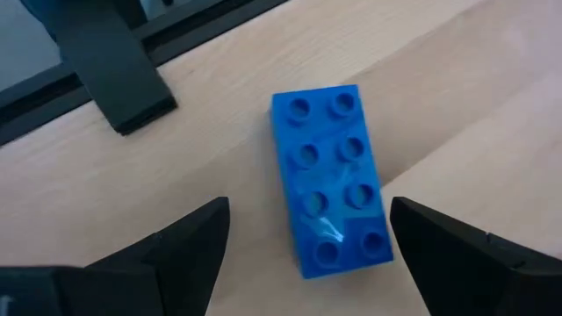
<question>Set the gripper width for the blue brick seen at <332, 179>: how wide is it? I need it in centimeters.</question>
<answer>3.1</answer>
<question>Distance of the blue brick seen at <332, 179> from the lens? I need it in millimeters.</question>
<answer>90</answer>
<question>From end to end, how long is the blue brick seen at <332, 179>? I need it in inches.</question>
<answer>2.3</answer>
